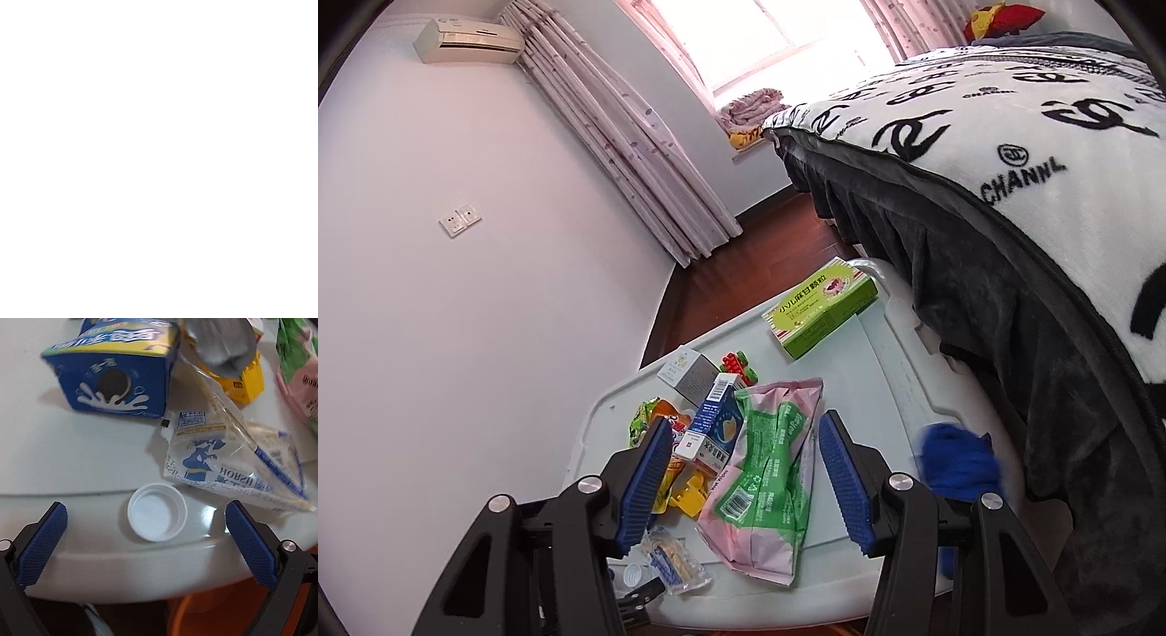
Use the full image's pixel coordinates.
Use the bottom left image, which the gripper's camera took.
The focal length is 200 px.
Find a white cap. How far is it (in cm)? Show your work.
Pixel: (156, 516)
Opposite edges: (127, 517), (187, 508)
Apparent size = sqrt((187 - 127)**2 + (517 - 508)**2) = 61 px
True size ~ 3.5 cm
Depth = focal length * true size / apparent size = 200 * 3.5 / 61 = 11.5 cm
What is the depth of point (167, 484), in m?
0.120
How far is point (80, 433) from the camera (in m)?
0.132
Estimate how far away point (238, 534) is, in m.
0.089
